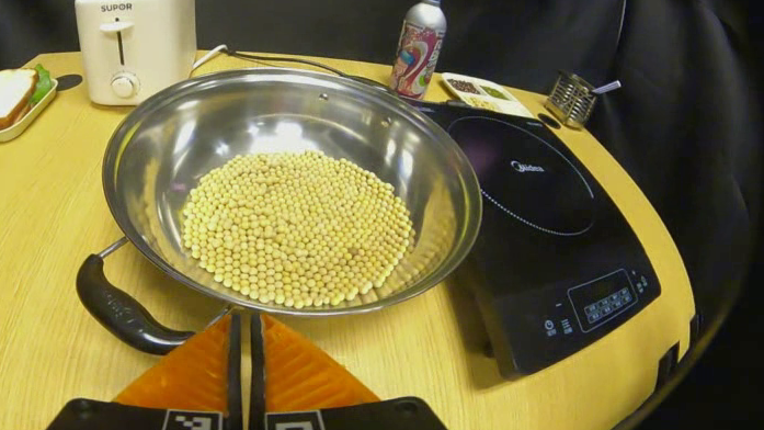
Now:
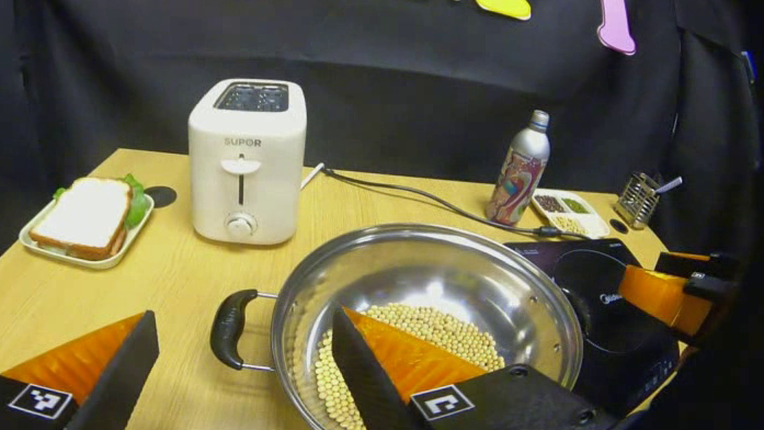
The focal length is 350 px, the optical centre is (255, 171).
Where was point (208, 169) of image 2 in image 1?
[92, 37]
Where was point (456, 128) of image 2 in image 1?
[366, 21]
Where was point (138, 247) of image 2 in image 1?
[41, 120]
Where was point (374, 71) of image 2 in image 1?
out of view
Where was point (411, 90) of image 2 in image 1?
out of view
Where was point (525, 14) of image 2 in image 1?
out of view
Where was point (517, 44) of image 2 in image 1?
out of view
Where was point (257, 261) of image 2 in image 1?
hidden
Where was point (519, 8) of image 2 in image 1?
out of view
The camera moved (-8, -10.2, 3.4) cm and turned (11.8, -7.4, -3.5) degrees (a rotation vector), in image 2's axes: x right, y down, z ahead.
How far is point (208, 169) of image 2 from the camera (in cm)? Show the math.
Match in image 1: (92, 37)
Lens distortion: too large to triangulate
Estimated depth ≈ 34.3 cm
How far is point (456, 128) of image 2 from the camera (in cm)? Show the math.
Match in image 1: (366, 21)
Lens distortion: too large to triangulate
Estimated depth ≈ 62.7 cm
